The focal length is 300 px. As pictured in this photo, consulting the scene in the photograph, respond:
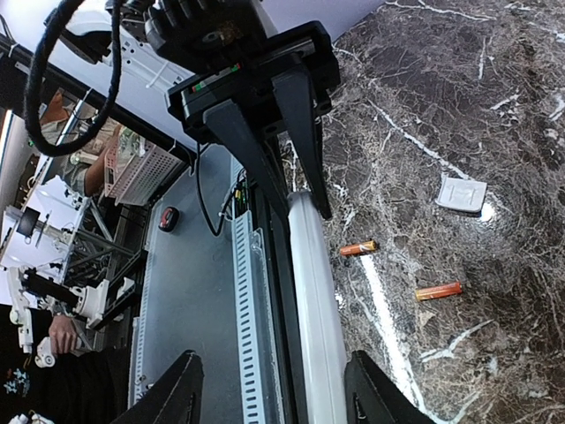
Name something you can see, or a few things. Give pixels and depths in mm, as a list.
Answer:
- remote [317,309]: 114 mm

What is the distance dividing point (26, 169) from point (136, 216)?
264.6cm

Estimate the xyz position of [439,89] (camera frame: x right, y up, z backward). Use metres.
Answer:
(0.215, 0.161, -0.333)

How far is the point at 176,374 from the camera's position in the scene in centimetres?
7.4

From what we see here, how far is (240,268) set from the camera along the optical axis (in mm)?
466

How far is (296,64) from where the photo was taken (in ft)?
0.471

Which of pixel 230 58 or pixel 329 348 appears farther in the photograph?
pixel 230 58

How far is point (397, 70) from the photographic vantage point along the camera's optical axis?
40.4 cm

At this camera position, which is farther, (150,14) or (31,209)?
(31,209)

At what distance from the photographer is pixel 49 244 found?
2.620m

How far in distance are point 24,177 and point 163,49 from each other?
5584 mm

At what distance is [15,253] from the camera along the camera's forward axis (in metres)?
2.483

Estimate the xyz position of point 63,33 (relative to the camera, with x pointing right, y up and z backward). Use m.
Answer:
(-0.303, 0.257, -0.307)

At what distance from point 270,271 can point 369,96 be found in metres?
0.301

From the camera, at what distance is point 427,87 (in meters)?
0.348

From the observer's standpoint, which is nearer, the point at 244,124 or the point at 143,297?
the point at 244,124

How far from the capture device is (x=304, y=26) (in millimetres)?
145

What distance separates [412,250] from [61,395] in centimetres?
96.0
